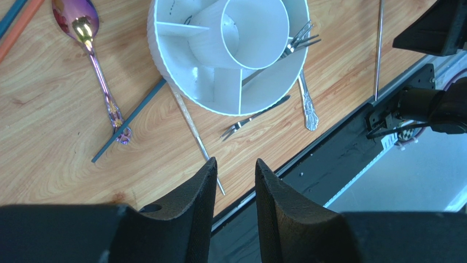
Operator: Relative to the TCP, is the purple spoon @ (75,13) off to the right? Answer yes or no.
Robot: no
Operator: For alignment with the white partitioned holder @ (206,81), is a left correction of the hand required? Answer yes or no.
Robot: yes
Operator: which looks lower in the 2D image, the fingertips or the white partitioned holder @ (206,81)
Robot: the fingertips
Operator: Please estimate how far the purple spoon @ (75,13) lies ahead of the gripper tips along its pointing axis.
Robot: 14.7 centimetres
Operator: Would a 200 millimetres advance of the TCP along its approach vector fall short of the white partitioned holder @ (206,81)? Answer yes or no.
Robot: no
